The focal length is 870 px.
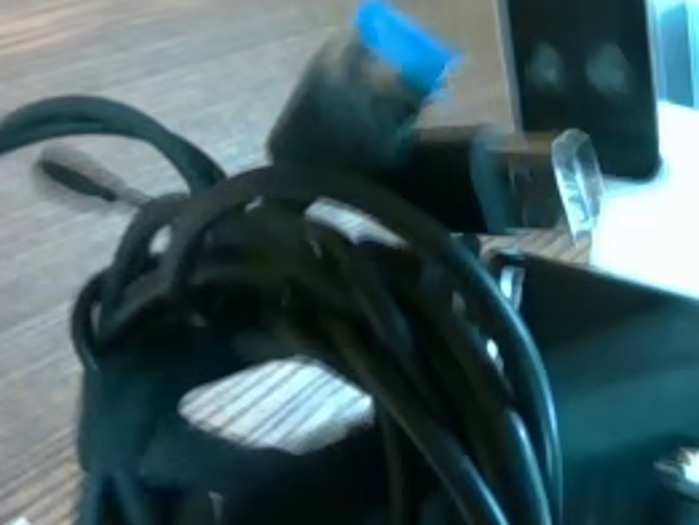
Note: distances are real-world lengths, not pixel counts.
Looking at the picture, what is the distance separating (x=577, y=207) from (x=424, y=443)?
4.5cm

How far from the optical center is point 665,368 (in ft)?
0.372

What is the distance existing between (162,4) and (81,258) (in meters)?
0.106

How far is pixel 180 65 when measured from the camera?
0.354m

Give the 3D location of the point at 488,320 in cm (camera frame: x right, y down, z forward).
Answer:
(1.6, 0.7, 9.8)

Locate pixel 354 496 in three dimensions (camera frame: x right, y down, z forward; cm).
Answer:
(0.1, 2.8, 10.8)

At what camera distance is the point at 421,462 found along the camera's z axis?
10.1 centimetres

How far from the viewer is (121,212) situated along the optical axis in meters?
0.329

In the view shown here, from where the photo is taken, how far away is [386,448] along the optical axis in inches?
4.09

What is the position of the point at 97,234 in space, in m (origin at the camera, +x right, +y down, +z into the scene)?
(-0.084, -0.010, 0.323)

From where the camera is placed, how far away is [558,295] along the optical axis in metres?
0.136

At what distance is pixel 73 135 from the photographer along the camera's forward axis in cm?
32.5

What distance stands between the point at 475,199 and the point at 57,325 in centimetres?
21.8

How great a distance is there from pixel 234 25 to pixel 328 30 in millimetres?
47

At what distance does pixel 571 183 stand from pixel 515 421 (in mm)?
42

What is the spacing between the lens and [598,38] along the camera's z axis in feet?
0.477

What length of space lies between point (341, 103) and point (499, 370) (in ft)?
0.151

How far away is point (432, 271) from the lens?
0.103m
